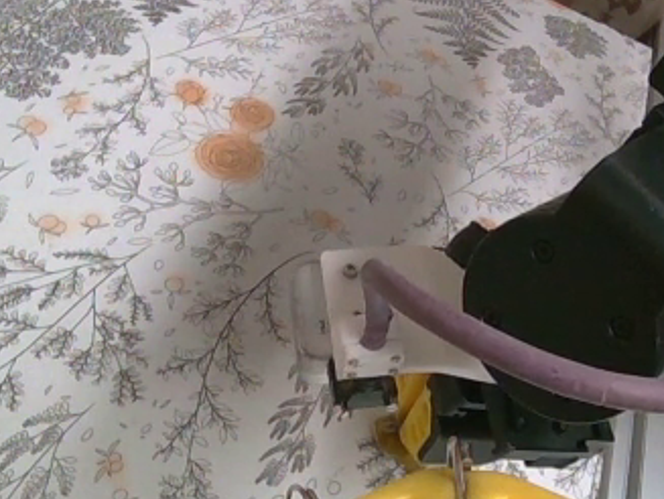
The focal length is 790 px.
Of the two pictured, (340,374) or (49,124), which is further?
(49,124)

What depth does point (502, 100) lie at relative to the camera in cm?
57.8

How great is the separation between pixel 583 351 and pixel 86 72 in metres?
0.382

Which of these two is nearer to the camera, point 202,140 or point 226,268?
point 226,268

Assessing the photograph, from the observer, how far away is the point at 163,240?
42.7 cm

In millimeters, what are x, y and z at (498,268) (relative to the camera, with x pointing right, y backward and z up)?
(44, -207, -5)

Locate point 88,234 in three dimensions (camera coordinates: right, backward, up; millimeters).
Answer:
(-121, -419, 8)

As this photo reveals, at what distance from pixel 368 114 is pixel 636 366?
14.39 inches

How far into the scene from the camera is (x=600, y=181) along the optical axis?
184 millimetres

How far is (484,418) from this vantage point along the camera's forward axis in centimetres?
32.1

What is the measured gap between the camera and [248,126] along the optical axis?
49.4 cm

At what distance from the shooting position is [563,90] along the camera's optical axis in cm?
60.6

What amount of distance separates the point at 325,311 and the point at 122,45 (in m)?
0.302

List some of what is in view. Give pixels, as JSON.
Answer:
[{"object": "keyring", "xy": [457, 465]}]

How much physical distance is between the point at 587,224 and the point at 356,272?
0.114 metres

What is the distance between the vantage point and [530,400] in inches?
8.46

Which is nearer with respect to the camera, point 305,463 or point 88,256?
point 305,463

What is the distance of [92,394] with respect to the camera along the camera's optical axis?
1.206 ft
